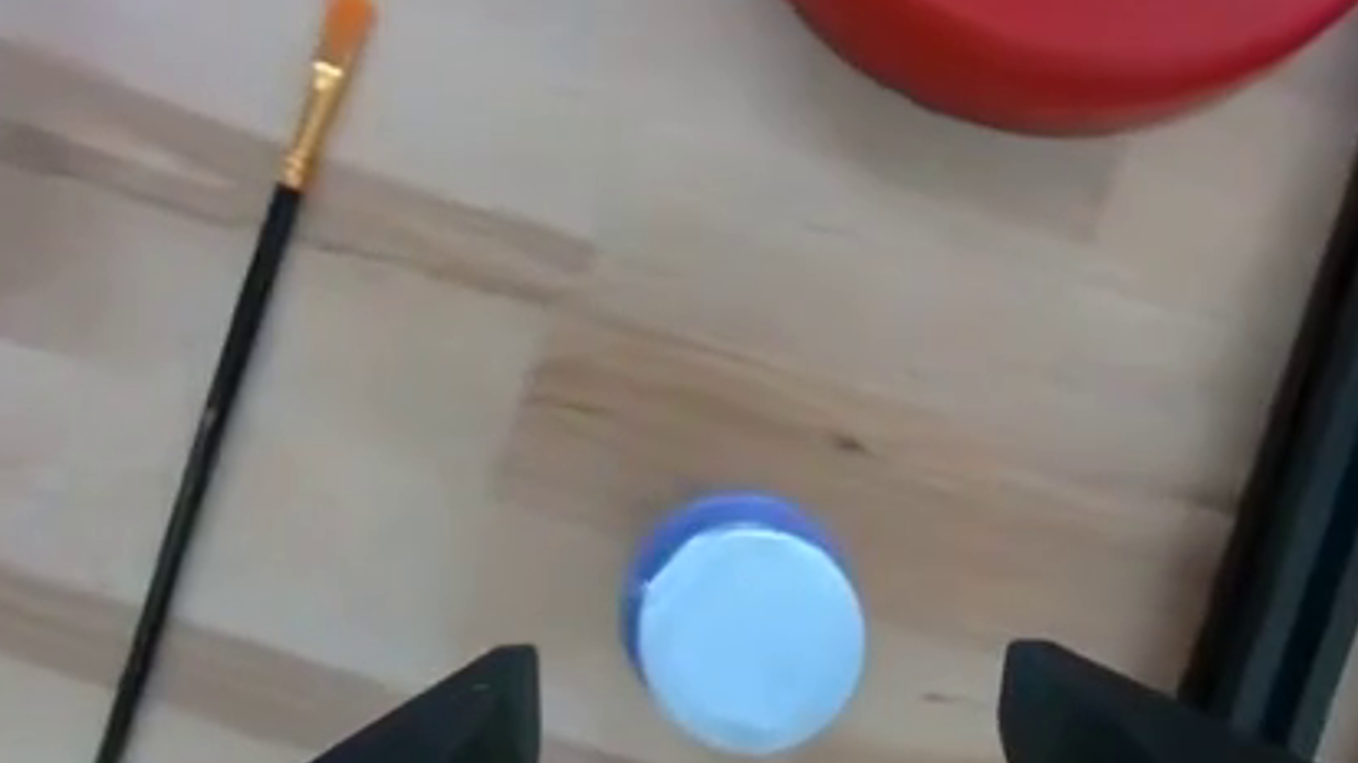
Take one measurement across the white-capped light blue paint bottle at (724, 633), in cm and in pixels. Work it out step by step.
True size ≈ 2.7 cm
Endpoints: (641, 675), (847, 572)
Apparent size = √((847 - 641)² + (675 - 572)²) = 230 px
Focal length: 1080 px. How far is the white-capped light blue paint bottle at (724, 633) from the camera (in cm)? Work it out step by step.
Depth = focal length × true size / apparent size = 1080 × 2.7 / 230 = 12.7 cm
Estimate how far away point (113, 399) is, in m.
0.22
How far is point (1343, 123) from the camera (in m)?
0.22
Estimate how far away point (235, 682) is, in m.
0.22
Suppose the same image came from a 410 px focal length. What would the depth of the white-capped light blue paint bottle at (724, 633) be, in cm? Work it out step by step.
Depth = focal length × true size / apparent size = 410 × 2.7 / 230 = 4.8 cm
